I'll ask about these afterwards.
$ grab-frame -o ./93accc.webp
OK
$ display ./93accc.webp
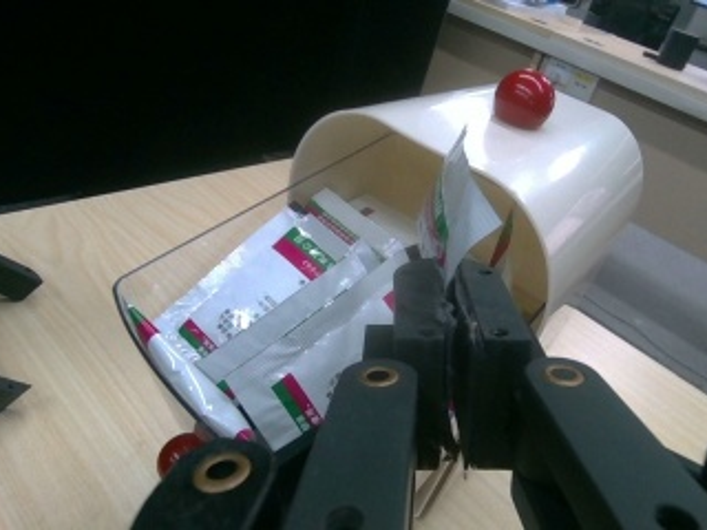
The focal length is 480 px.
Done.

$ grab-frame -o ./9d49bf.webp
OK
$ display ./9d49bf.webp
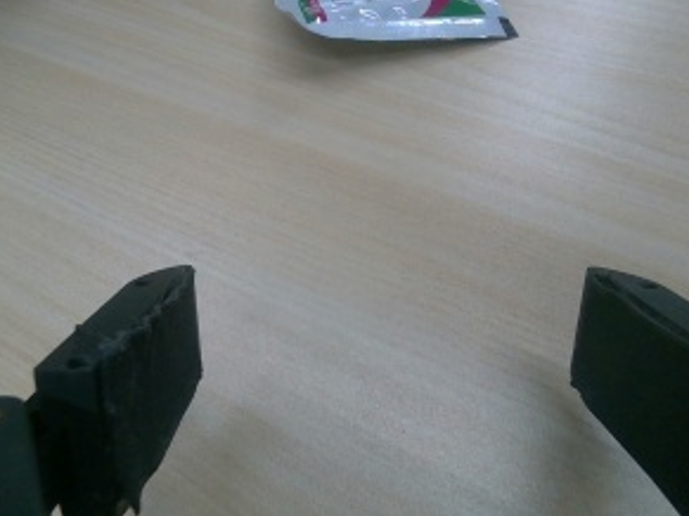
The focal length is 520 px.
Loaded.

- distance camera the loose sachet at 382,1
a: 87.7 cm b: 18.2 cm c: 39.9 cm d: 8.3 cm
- b
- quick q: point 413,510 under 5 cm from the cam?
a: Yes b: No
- b
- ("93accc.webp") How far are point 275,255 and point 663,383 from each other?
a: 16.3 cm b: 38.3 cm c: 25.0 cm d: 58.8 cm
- b
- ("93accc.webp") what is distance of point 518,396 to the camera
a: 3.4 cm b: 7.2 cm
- b
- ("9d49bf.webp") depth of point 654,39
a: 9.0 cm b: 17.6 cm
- b
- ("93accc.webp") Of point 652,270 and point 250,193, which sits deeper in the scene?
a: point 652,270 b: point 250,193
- a
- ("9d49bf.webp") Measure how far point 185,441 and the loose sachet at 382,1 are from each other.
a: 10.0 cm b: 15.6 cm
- b
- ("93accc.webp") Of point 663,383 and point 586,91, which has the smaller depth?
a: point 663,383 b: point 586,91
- a
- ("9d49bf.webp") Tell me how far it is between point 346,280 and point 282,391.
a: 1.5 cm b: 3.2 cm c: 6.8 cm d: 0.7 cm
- b
